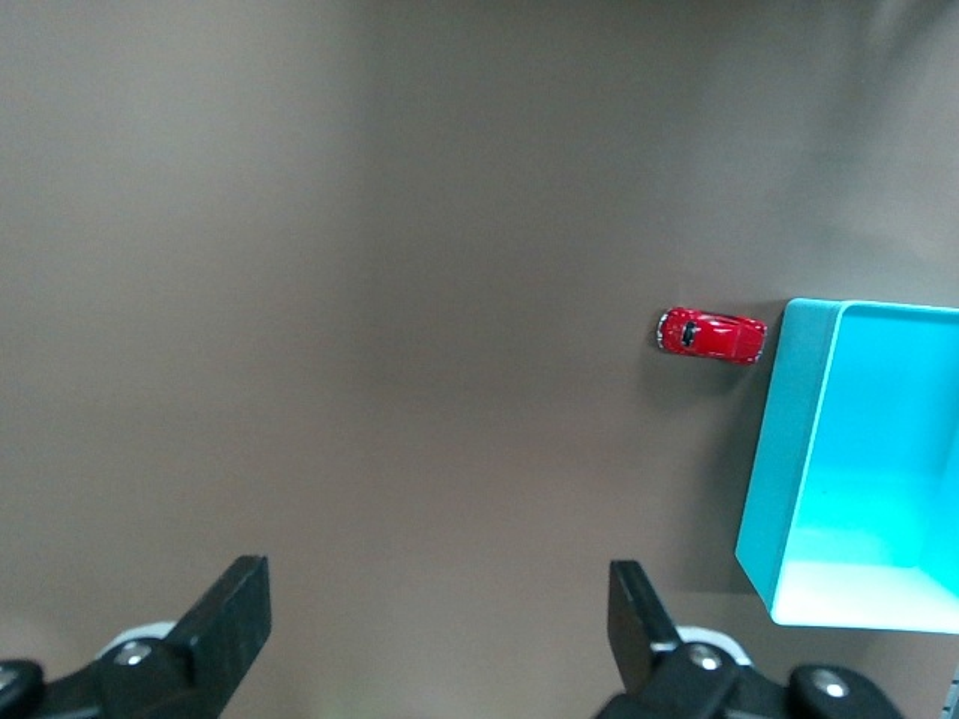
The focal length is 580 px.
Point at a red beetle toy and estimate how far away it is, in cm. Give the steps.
Pixel: (697, 333)
Endpoints: (658, 327), (763, 344)
Size in the image = sqrt((763 - 658)^2 + (344 - 327)^2) = 106 px
True size ≈ 9.3 cm
Depth = focal length * true size / size in the image = 580 * 9.3 / 106 = 50.9 cm
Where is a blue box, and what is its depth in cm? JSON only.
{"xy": [850, 517], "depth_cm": 59.0}
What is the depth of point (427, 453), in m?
0.568
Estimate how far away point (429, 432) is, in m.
0.562
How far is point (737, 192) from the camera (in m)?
0.518
